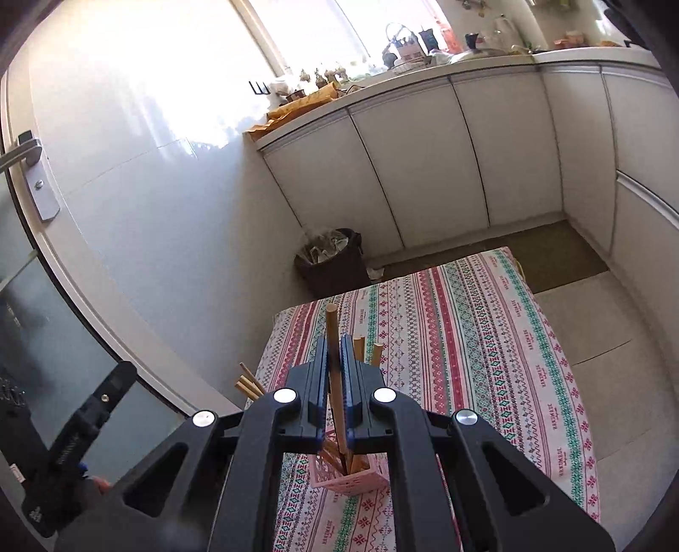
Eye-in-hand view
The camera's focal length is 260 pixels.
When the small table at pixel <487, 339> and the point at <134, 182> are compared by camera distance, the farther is the point at <134, 182>.
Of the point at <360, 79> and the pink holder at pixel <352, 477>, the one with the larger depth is the point at <360, 79>.
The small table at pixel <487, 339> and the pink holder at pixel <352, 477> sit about 31.1 cm from each other.
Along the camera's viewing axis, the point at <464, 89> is 66.3 cm out.
